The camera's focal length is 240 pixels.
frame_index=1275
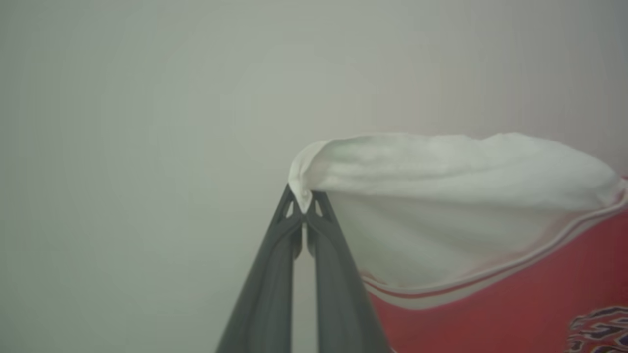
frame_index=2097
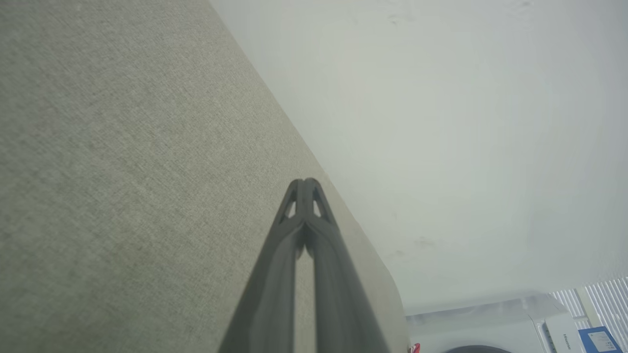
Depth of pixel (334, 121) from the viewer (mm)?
635
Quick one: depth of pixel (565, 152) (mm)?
648
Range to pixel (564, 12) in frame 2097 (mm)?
469
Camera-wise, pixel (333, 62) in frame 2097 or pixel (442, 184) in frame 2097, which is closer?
pixel (333, 62) in frame 2097
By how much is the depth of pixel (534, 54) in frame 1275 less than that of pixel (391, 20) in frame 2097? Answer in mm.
196
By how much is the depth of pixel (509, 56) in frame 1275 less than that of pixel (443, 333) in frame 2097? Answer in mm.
727
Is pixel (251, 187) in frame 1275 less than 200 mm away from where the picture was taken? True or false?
false
